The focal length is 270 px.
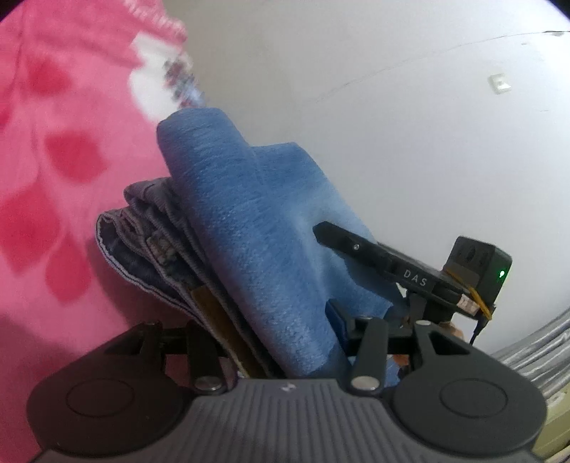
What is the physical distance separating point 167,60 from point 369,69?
86.5cm

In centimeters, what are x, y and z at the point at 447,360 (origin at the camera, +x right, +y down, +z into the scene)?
(4.8, 3.5, 6.3)

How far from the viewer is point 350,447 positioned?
0.041 meters

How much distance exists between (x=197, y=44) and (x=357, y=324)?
4.251 ft

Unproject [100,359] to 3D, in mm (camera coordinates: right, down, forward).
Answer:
(-57, 35, 60)

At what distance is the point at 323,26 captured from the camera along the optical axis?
0.769 m

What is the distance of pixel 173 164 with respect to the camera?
0.256ft

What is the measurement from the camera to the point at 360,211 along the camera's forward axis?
37.03 inches

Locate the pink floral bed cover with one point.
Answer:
(53,160)

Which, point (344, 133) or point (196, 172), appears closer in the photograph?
point (196, 172)

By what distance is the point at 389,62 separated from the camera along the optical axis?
0.757m

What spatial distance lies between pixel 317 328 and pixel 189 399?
0.048 metres

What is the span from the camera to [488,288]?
214 mm

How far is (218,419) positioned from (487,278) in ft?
0.904

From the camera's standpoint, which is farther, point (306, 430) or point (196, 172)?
point (196, 172)

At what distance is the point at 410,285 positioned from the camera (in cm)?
21.3

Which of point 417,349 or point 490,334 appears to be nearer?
point 417,349

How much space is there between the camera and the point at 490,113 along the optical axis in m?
0.703
